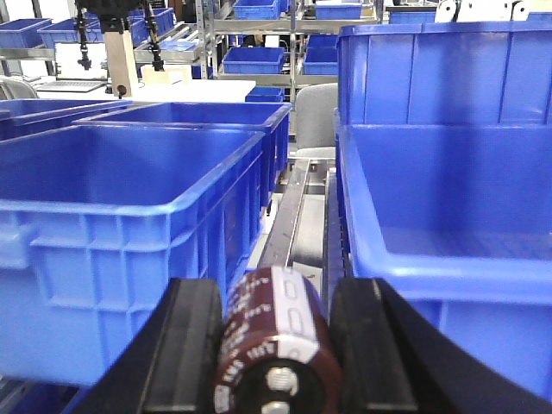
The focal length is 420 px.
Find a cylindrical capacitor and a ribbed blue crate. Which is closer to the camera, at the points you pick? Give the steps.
Cylindrical capacitor: pixel (279, 366), depth ≈ 9.2 cm
Ribbed blue crate: pixel (114, 210), depth ≈ 28.7 cm
Comparison: 9.2 < 28.7
Answer: cylindrical capacitor
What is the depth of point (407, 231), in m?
0.639
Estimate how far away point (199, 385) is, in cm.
7.8
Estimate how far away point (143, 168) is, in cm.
70.4
